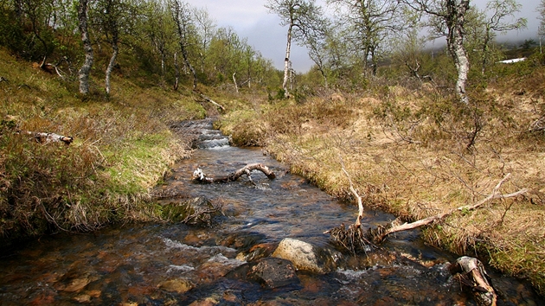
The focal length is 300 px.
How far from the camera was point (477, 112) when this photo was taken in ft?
26.1

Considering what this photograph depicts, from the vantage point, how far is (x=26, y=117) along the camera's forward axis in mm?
7754

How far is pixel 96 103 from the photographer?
50.3ft

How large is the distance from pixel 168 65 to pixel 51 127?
36.3 metres

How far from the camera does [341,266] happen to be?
4.50 m

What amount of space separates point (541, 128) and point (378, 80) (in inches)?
413

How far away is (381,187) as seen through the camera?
7004 millimetres

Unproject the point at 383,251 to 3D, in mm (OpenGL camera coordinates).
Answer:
(1796, -1587, -4852)

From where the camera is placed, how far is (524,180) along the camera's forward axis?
577cm

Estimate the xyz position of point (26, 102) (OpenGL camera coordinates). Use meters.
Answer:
(-9.45, 1.94, -11.53)

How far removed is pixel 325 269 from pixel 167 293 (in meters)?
2.20

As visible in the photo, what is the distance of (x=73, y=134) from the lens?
805 cm

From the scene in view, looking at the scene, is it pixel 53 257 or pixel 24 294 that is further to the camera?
pixel 53 257

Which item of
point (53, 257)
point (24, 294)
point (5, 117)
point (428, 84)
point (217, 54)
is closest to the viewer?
point (24, 294)

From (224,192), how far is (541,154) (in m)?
7.68

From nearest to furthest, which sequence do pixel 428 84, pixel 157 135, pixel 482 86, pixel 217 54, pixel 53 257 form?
pixel 53 257
pixel 482 86
pixel 157 135
pixel 428 84
pixel 217 54

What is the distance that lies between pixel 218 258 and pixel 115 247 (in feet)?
5.64

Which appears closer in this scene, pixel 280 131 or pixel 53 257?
pixel 53 257

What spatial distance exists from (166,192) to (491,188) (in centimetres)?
683

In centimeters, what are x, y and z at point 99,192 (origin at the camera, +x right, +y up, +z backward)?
(-331, -75, -576)

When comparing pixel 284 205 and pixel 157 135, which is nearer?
pixel 284 205

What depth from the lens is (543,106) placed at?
348 inches

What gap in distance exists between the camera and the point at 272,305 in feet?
12.0
